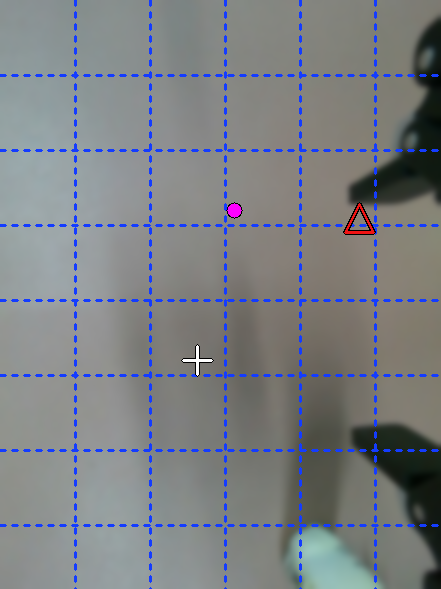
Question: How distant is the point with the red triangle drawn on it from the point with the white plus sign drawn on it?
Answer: Roughly 256 millimetres in a straight line.

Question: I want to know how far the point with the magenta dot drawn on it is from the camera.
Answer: Looks like 396 millimetres.

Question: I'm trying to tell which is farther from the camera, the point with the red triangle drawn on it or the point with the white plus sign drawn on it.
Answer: The point with the red triangle drawn on it.

